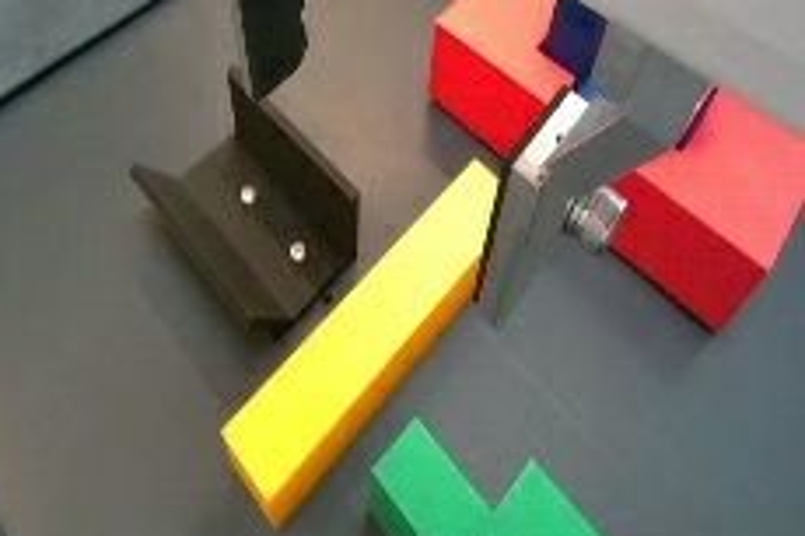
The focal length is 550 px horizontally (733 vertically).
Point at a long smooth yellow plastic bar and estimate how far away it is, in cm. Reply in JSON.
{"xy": [285, 439], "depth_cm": 26.8}
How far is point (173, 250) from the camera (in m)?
0.363
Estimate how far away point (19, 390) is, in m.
0.320
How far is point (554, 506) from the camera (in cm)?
19.1
